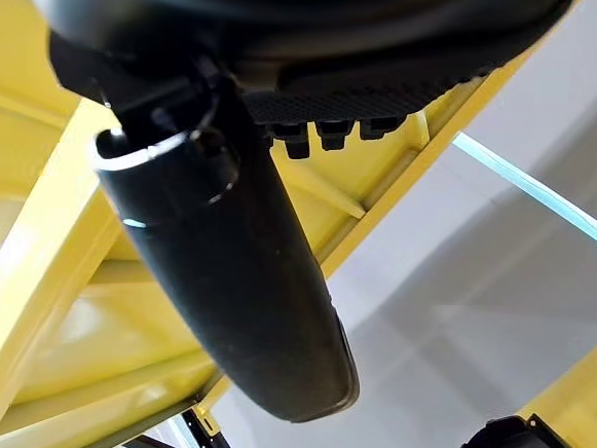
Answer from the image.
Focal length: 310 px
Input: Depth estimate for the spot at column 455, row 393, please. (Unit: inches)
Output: Around 25.9 inches.
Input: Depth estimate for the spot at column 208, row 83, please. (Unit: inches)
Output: Around 2.0 inches.
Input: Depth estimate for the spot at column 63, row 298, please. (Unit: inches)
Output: Around 6.0 inches.
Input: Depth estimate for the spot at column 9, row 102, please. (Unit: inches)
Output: Around 13.1 inches.
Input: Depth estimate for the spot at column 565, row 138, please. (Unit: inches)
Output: Around 24.2 inches.
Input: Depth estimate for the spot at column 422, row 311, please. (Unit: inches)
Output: Around 27.5 inches.
